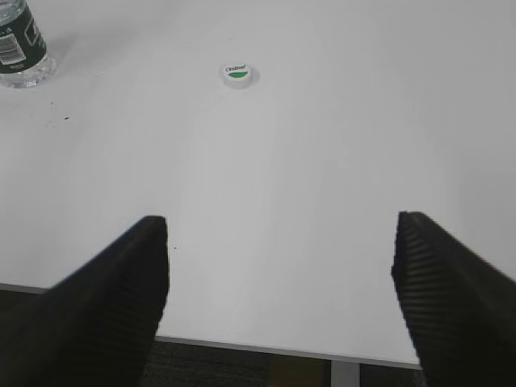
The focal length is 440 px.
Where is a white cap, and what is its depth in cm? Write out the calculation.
Position in the image: (238, 74)
Edge pixels: (223, 75), (252, 75)
Apparent size = 252 - 223 = 29 px
Real size ≈ 3.1 cm
Distance = focal length · real size / apparent size = 440 · 3.1 / 29 = 47.0 cm
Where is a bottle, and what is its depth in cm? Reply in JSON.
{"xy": [27, 64], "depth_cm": 42.5}
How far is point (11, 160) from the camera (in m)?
0.39
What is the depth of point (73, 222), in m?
0.36
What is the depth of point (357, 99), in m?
0.47
